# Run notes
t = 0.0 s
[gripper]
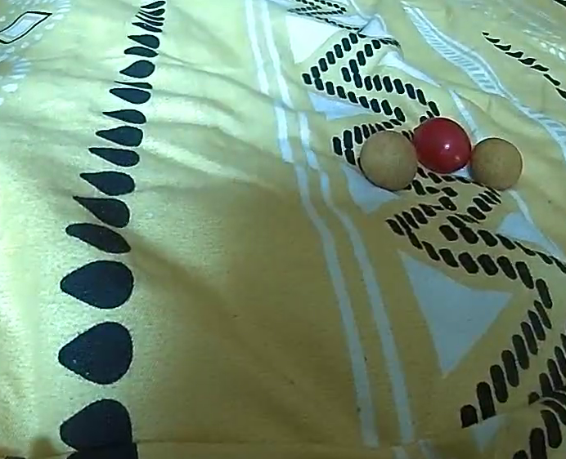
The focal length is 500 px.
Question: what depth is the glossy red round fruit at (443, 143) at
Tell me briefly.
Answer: 22.1 centimeters or so.

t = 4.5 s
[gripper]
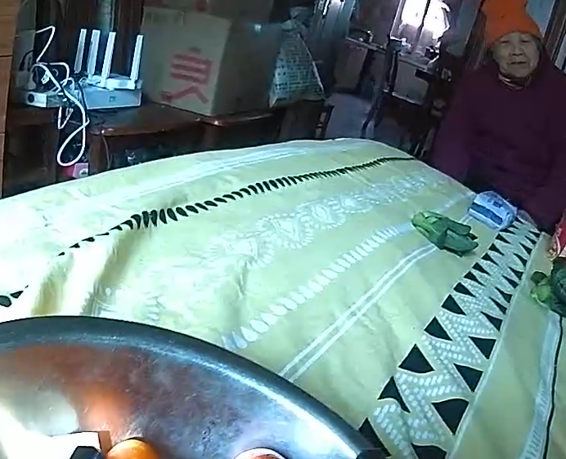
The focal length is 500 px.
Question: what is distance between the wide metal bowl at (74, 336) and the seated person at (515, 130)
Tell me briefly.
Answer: Straight line: 143.6 centimeters.

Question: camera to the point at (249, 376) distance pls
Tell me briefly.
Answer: Somewhere near 27.7 centimeters.

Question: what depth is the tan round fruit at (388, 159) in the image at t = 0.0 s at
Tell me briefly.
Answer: The depth is 19.8 centimeters.

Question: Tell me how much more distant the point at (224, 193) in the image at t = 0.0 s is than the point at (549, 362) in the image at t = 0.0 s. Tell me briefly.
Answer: The point at (224, 193) in the image at t = 0.0 s is farther by 4.0 centimeters.

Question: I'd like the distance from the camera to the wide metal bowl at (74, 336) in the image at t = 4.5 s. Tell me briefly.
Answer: It's about 23.4 centimeters away.

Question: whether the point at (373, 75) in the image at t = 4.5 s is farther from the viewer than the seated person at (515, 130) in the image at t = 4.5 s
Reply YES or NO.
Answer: YES

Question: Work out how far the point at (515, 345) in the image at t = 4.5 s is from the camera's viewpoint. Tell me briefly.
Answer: That's 54.8 centimeters.

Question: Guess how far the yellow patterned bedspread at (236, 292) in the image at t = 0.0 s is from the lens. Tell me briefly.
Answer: The depth is 13.2 centimeters.

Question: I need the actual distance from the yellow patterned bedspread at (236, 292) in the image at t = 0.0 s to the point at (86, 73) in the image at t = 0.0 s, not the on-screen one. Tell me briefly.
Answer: Close to 16.3 centimeters.

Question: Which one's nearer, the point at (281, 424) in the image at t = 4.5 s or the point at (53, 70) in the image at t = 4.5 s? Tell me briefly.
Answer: The nearer one is the point at (281, 424) in the image at t = 4.5 s.

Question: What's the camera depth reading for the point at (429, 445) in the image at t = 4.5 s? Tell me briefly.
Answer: Looks like 36.0 centimeters.

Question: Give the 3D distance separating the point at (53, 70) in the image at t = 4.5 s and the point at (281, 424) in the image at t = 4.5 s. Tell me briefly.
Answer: Straight line: 117.5 centimeters.

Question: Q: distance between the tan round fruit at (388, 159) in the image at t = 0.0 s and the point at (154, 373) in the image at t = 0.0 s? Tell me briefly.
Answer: That's roughly 13.1 centimeters.

